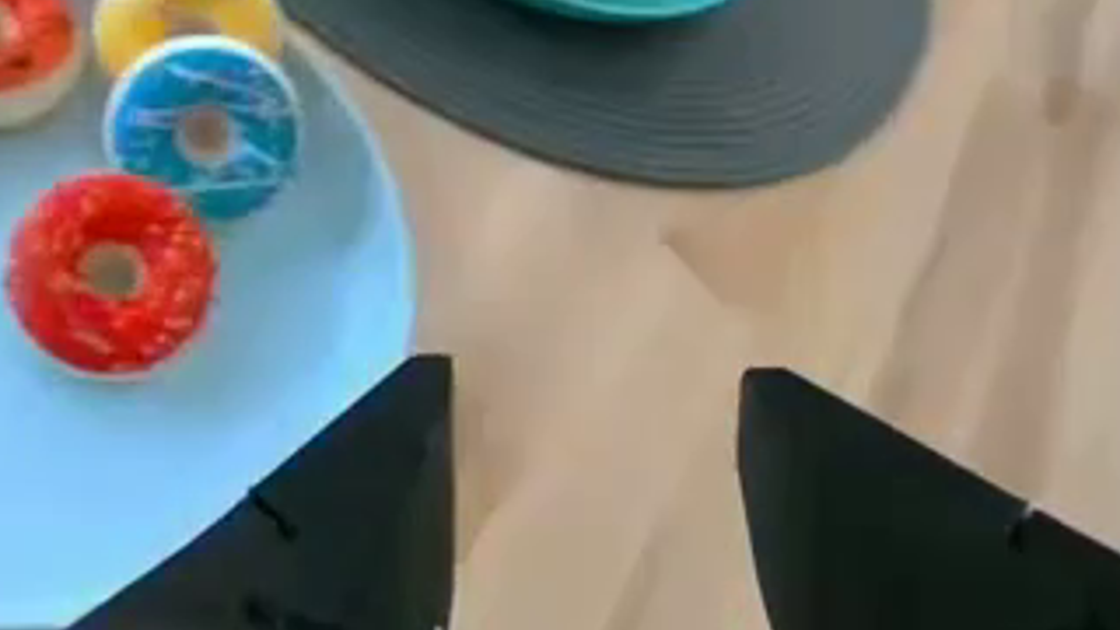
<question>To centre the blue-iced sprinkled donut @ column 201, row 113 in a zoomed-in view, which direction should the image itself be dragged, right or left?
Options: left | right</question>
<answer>right</answer>
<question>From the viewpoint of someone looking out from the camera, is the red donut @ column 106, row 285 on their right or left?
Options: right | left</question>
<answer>left</answer>
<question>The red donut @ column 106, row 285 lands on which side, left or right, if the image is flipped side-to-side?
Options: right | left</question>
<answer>right</answer>
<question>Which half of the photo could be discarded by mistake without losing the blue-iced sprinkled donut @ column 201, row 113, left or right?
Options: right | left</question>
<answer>right</answer>
